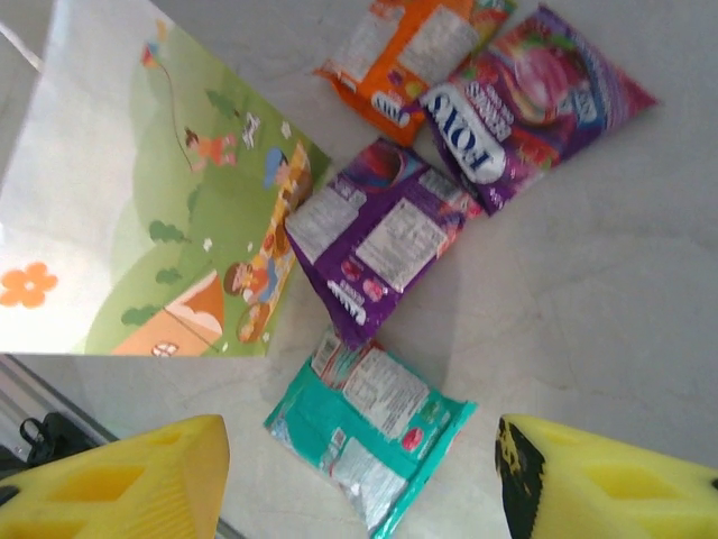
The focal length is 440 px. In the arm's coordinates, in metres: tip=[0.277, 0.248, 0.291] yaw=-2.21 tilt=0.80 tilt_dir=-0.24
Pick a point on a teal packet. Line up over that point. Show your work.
Teal packet: at (355, 414)
Spot straight below the gripper: (491, 401)
Gap right in the image ≈ -0.099 m
Gap up in the image ≈ -0.010 m
Image right, in the arm's axes = (cos(yaw), sin(yaw)) = (cos(-2.21), sin(-2.21)) = (-0.597, -0.803)
Image up, in the arm's axes = (-sin(yaw), cos(yaw)) = (0.803, -0.597)
Move = gap right × image right + gap up × image up = -0.099 × (-0.597, -0.803) + (-0.010) × (0.803, -0.597) = (0.051, 0.085) m
Target = tip + move = (0.277, 0.248) + (0.051, 0.085) = (0.328, 0.333) m
Length of the move = √(0.051² + 0.085²) = 0.099 m
Lined up already (within 0.02 m)? 0.099 ≥ 0.02, so no
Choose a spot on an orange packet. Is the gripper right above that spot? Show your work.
Orange packet: at (407, 44)
Spot straight below the gripper: (491, 401)
Gap right in the image ≈ -0.042 m
Gap up in the image ≈ 0.309 m
Image right, in the arm's axes = (cos(yaw), sin(yaw)) = (cos(-2.21), sin(-2.21)) = (-0.597, -0.803)
Image up, in the arm's axes = (-sin(yaw), cos(yaw)) = (0.803, -0.597)
Move = gap right × image right + gap up × image up = -0.042 × (-0.597, -0.803) + 0.309 × (0.803, -0.597) = (0.273, -0.151) m
Target = tip + move = (0.277, 0.248) + (0.273, -0.151) = (0.550, 0.097) m
Length of the move = √(0.273² + (-0.151)²) = 0.312 m
Lined up (within 0.02 m)? 0.312 ≥ 0.02, so no
